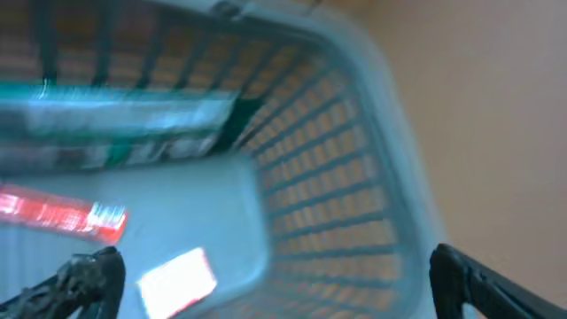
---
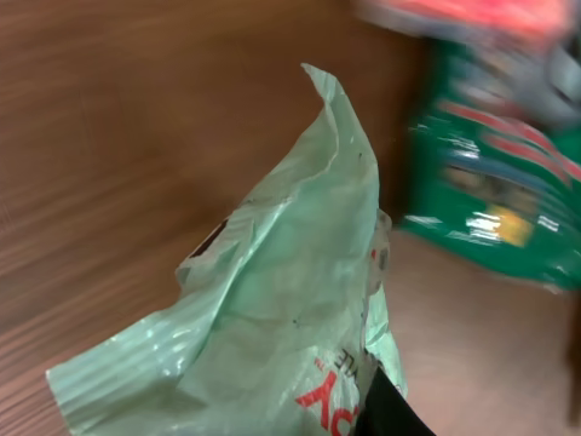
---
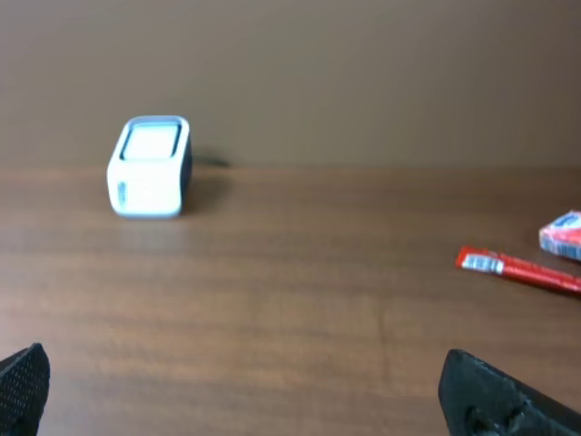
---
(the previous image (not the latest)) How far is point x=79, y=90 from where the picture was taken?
Roughly 12.8 centimetres
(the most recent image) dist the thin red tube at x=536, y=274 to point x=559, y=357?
Roughly 8.9 centimetres
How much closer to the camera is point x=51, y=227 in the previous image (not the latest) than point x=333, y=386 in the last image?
16.5 centimetres
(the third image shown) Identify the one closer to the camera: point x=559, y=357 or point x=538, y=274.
Point x=559, y=357
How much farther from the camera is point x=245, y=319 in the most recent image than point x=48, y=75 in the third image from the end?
11.2 centimetres
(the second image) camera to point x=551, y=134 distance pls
Roughly 19.8 centimetres
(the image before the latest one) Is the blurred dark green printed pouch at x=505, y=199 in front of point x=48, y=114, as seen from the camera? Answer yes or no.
No
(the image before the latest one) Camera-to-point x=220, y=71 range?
Roughly 14.6 centimetres
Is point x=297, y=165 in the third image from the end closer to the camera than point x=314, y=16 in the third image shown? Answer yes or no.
Yes
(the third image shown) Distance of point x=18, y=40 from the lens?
Roughly 52.5 centimetres
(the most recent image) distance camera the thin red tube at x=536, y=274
Roughly 38.8 centimetres
